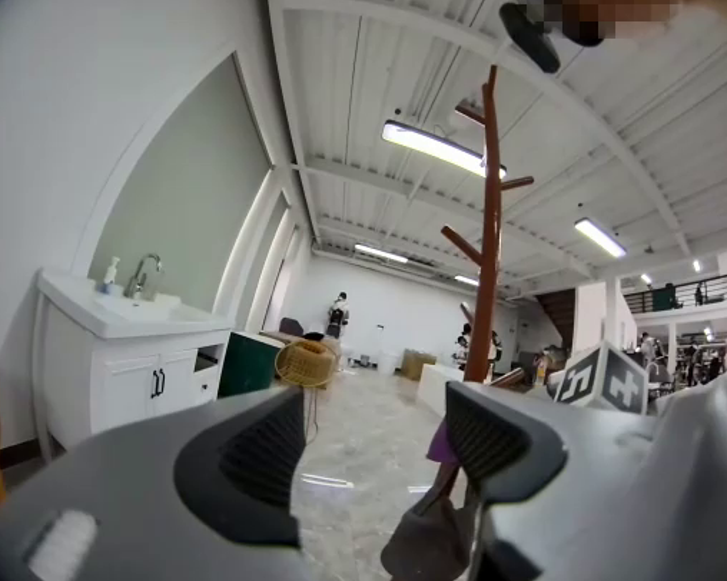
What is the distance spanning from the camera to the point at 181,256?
4.257 ft

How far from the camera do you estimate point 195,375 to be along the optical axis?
94.9cm

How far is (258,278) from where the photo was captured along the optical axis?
2.938 meters

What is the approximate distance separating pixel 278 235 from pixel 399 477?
3.367 metres

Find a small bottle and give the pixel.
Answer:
(110,274)

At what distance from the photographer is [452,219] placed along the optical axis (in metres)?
3.049

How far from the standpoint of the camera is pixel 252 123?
157.8 cm

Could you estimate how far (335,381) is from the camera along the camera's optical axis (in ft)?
10.752

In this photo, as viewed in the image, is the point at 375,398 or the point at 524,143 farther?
the point at 375,398

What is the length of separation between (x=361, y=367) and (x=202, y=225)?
423.4 cm

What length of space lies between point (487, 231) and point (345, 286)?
14.902ft

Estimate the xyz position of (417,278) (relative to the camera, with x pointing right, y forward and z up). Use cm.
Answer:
(123.6, 484.4, 27.9)

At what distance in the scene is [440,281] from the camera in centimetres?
491.2

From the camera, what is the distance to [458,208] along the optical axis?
2.615 metres

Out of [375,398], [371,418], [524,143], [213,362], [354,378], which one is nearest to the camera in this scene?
[213,362]

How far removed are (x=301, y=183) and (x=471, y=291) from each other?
177.55 inches

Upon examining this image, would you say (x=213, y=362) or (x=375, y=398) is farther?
(x=375, y=398)

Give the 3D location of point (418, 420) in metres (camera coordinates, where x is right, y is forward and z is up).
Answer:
(0.644, 2.321, -1.565)
